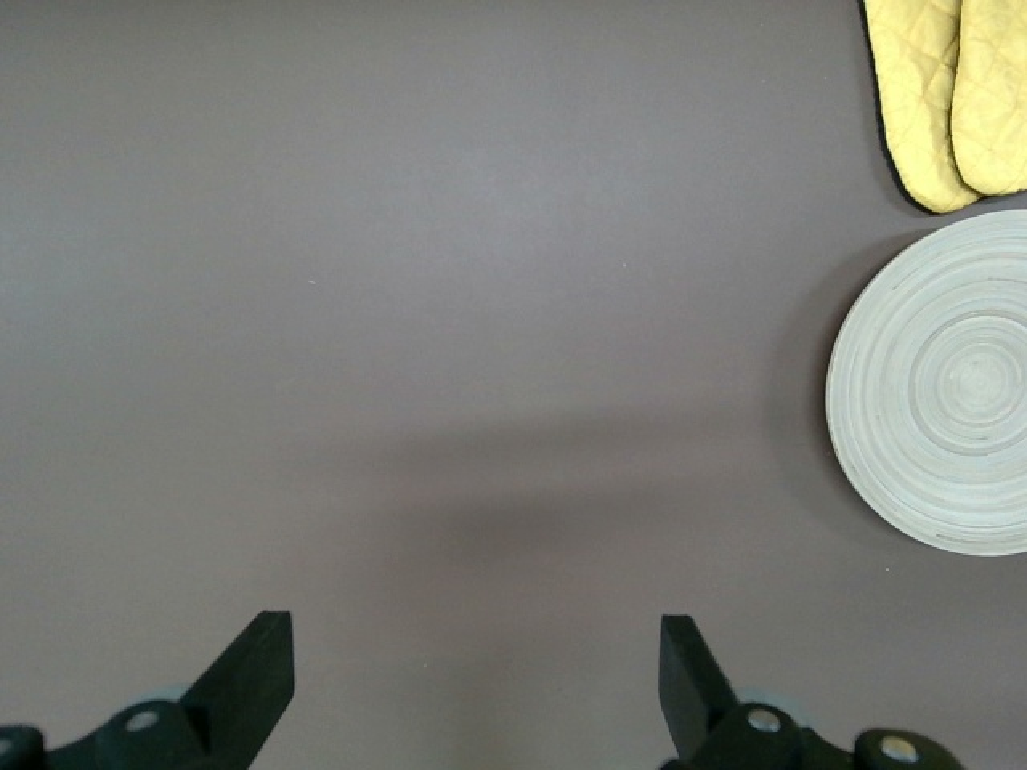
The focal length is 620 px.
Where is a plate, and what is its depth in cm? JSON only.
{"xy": [928, 356], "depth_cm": 54.2}
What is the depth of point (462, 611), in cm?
60.2
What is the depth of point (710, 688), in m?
0.12
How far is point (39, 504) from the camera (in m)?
0.60
